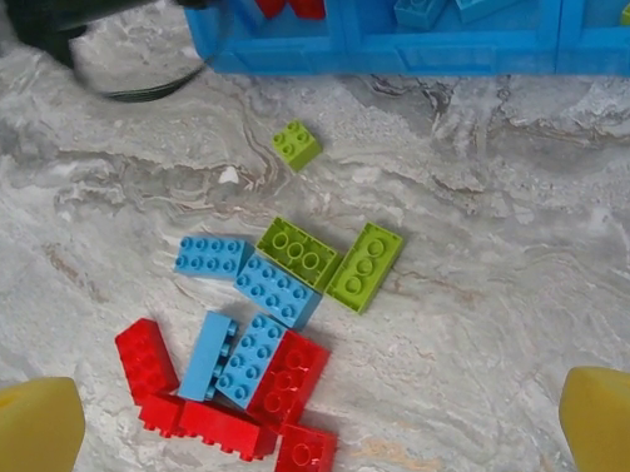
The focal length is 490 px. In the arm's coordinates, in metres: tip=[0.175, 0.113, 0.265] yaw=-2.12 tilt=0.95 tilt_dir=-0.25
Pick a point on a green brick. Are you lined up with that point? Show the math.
Green brick: pixel (371, 257)
Spot straight below the gripper: (477, 428)
Error right in the picture ≈ -0.057 m
Error up in the picture ≈ 0.119 m
Picture right, in the arm's axes = (cos(yaw), sin(yaw)) = (cos(-2.12), sin(-2.12)) = (-0.522, -0.853)
Picture up, in the arm's axes = (-sin(yaw), cos(yaw)) = (0.853, -0.522)
Move = error right × picture right + error up × picture up = -0.057 × (-0.522, -0.853) + 0.119 × (0.853, -0.522) = (0.131, -0.013) m
Goal = tip + move = (0.175, 0.113) + (0.131, -0.013) = (0.306, 0.100) m
Distance to move = √(0.131² + (-0.013)²) = 0.132 m
Lined up (within 0.02 m)? 0.132 ≥ 0.02, so no
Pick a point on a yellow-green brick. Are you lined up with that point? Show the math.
Yellow-green brick: pixel (296, 144)
Spot straight below the gripper: (477, 428)
Error right in the picture ≈ -0.111 m
Error up in the picture ≈ 0.224 m
Picture right, in the arm's axes = (cos(yaw), sin(yaw)) = (cos(-2.12), sin(-2.12)) = (-0.522, -0.853)
Picture up, in the arm's axes = (-sin(yaw), cos(yaw)) = (0.853, -0.522)
Move = error right × picture right + error up × picture up = -0.111 × (-0.522, -0.853) + 0.224 × (0.853, -0.522) = (0.249, -0.022) m
Goal = tip + move = (0.175, 0.113) + (0.249, -0.022) = (0.424, 0.091) m
Distance to move = √(0.249² + (-0.022)²) = 0.250 m
Lined up (within 0.02 m)? 0.250 ≥ 0.02, so no
